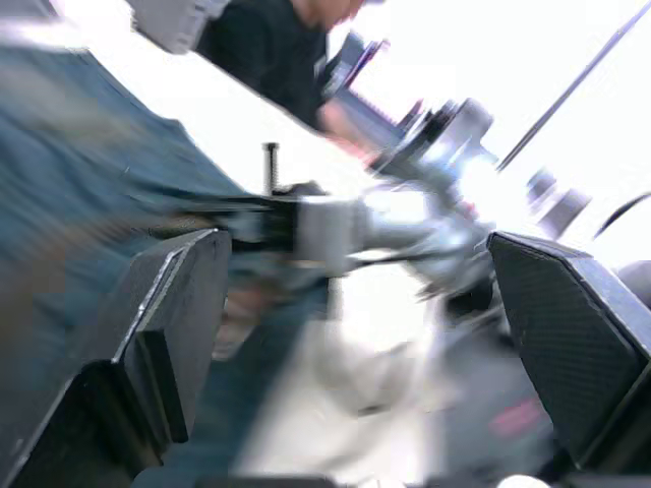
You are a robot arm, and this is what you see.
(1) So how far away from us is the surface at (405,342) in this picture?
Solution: around 44.2 centimeters
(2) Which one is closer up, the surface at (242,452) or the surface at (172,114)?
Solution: the surface at (242,452)
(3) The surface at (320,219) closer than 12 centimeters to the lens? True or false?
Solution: false
